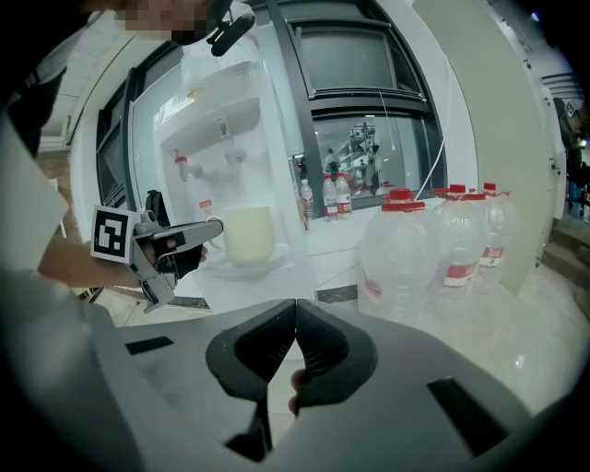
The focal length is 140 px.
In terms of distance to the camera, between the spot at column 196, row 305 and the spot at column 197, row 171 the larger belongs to the spot at column 196, row 305.
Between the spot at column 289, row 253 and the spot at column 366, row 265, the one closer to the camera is the spot at column 289, row 253.
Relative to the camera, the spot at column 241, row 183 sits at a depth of 26.3 centimetres.
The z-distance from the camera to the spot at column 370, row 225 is 41.7 centimetres.
